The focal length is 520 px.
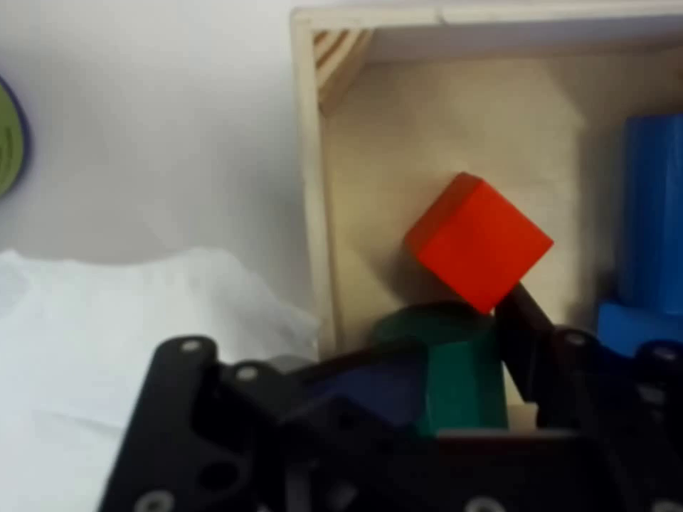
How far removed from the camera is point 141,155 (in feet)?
0.600

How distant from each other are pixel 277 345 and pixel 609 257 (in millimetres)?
127

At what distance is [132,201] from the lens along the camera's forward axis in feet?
0.609

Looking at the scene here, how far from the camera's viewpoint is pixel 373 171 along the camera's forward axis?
0.178 metres

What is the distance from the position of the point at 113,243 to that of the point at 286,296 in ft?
0.211

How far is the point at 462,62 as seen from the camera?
0.557 ft

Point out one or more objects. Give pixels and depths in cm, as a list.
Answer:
- green block [468,387]: 14.8 cm
- red block [479,242]: 15.2 cm

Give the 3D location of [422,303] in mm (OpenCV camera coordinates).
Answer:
(29, 17, 187)

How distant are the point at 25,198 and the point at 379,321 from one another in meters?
0.131

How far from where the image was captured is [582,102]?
176 mm

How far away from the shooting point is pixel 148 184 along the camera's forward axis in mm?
185

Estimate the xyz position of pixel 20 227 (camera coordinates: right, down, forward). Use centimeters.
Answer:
(-11.3, -1.0, 18.6)

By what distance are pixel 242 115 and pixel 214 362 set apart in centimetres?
9.8

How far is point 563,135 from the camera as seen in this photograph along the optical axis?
0.178m

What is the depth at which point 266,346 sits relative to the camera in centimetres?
19.8
